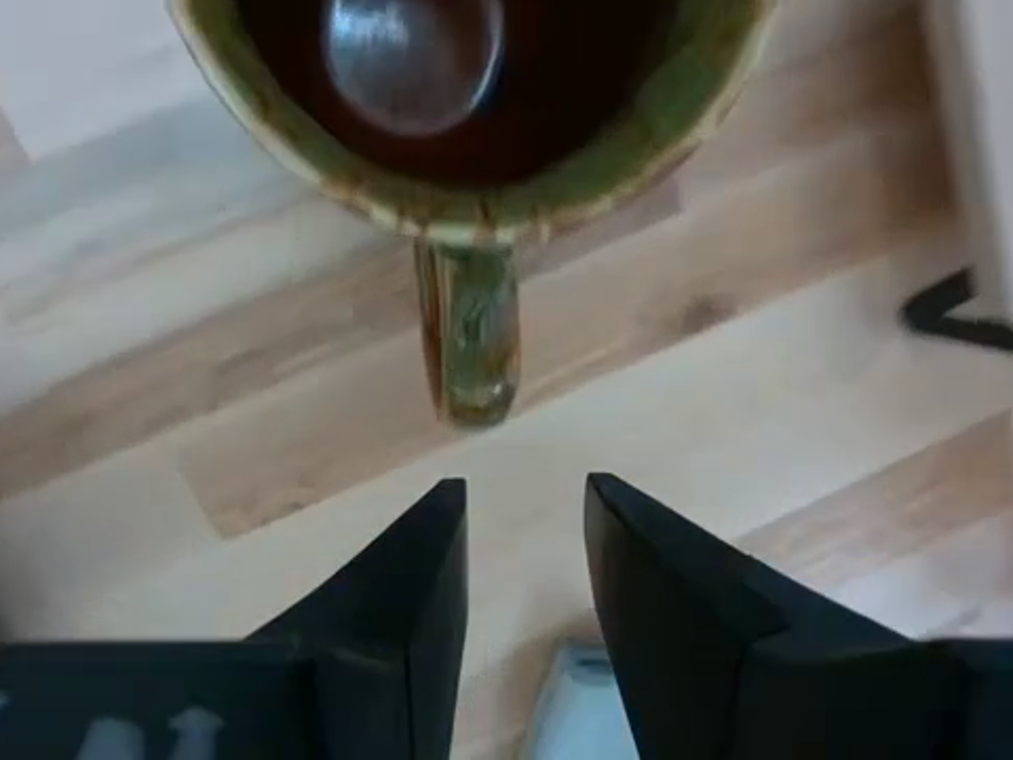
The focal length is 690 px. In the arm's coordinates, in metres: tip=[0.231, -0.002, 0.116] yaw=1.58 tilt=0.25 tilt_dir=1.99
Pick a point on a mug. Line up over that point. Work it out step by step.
Mug: at (465, 222)
Going straight down, the gripper lands at: (467, 435)
Error right in the image ≈ -0.006 m
Error up in the image ≈ 0.044 m
Image right, in the arm's axes = (cos(yaw), sin(yaw)) = (cos(1.58), sin(1.58)) = (-0.009, 1.000)
Image up, in the arm's axes = (-sin(yaw), cos(yaw)) = (-1.000, -0.009)
Move = error right × image right + error up × image up = -0.006 × (-0.009, 1.000) + 0.044 × (-1.000, -0.009) = (-0.044, -0.006) m
Goal = tip + move = (0.231, -0.002) + (-0.044, -0.006) = (0.187, -0.008) m
Length of the move = √((-0.044)² + (-0.006)²) = 0.044 m
Lined up before moving (within 0.02 m)? 0.044 ≥ 0.02, so no
